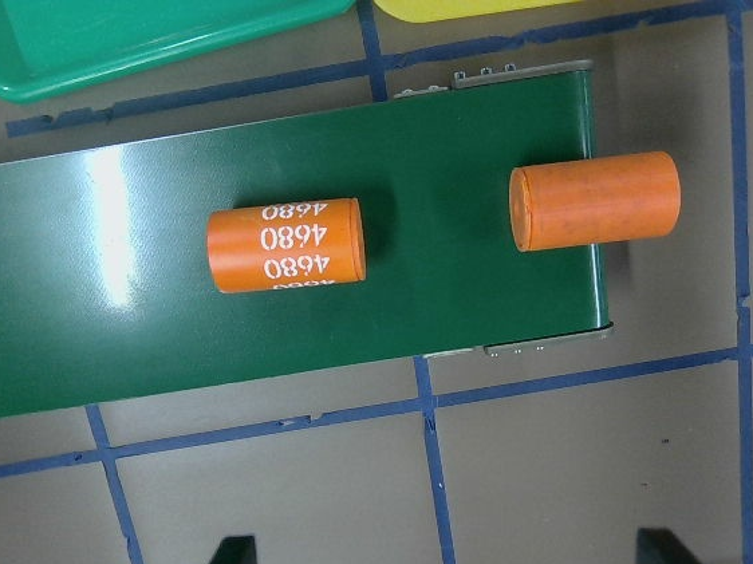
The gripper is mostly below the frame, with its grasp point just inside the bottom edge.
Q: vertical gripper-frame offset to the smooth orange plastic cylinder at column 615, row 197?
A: 10.4 centimeters up
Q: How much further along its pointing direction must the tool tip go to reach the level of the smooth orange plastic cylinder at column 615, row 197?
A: about 17.9 centimeters
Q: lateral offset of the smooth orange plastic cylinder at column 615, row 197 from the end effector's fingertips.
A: 10.2 centimeters to the right
